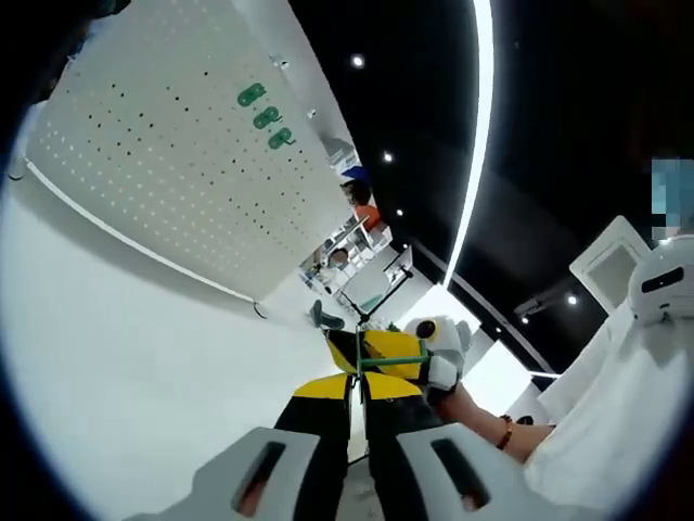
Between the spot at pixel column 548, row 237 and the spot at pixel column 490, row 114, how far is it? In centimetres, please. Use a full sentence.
Between the spot at pixel column 490, row 114 and the spot at pixel column 548, row 237, the distance is 180.0 cm.

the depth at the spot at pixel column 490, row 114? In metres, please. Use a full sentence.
The camera is separated from the spot at pixel column 490, row 114 by 1.248 m.

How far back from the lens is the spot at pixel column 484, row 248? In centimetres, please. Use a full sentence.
The spot at pixel column 484, row 248 is at a depth of 333.8 cm.

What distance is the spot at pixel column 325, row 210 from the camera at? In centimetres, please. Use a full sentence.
Measured from the camera, the spot at pixel column 325, row 210 is 54.5 cm away.

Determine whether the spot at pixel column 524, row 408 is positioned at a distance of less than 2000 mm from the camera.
No

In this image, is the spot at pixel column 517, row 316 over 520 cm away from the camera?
No

